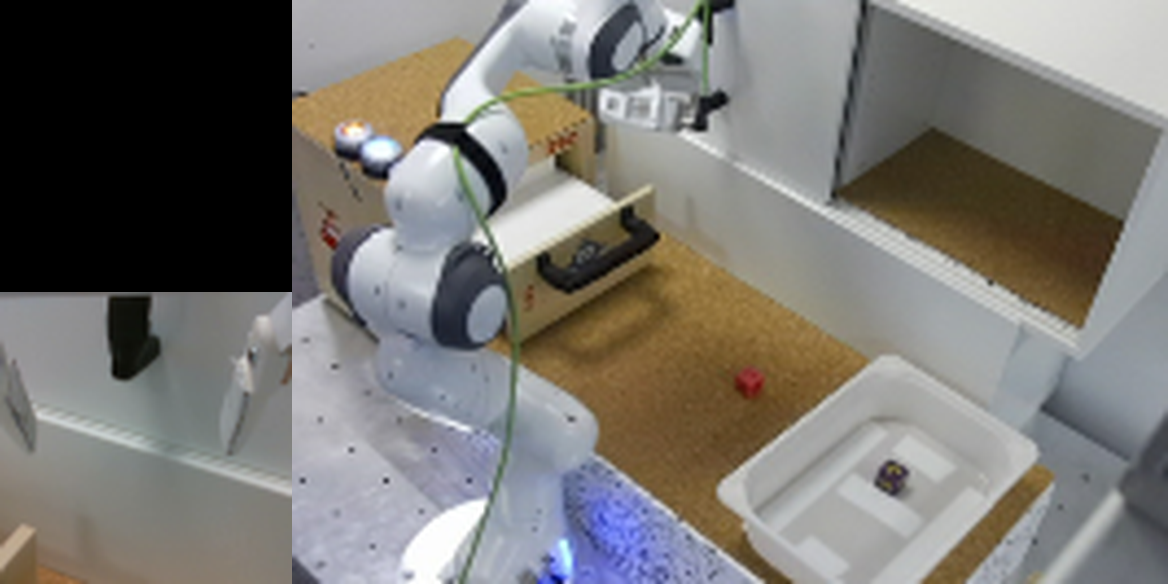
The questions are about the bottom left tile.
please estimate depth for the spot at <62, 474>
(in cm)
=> 47.1cm
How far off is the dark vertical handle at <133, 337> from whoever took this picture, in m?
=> 0.299m
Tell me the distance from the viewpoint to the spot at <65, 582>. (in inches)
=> 21.7in
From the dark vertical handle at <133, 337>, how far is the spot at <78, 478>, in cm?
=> 21.3cm
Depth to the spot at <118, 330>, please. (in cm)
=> 29.6cm
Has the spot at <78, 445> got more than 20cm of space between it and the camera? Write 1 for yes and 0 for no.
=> 1
